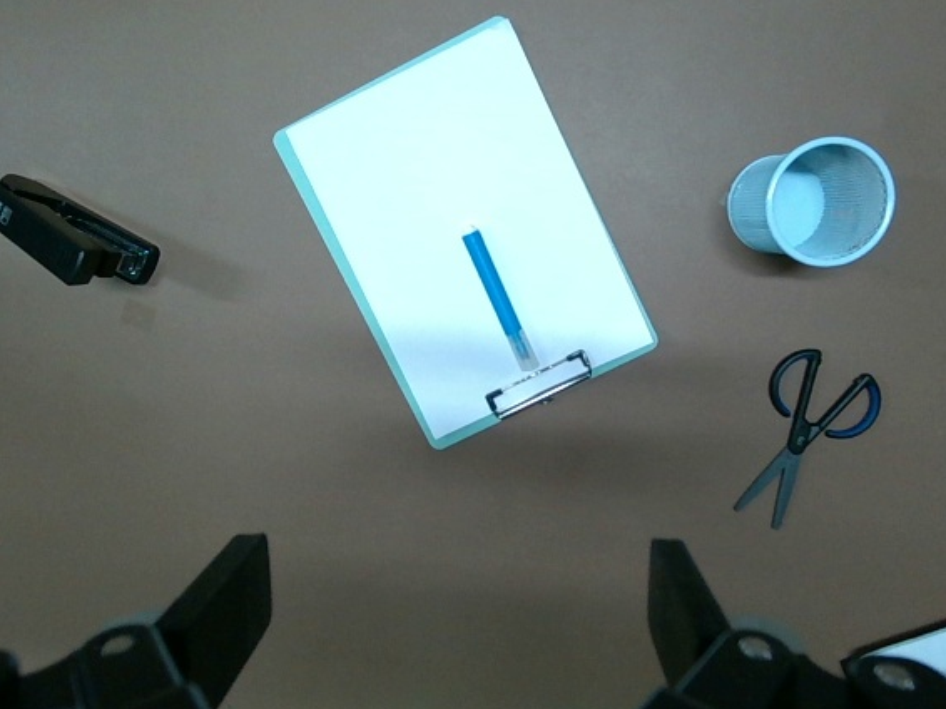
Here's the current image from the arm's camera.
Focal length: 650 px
- L/R offset from the gripper to the blue marker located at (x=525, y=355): Right by 0.029 m
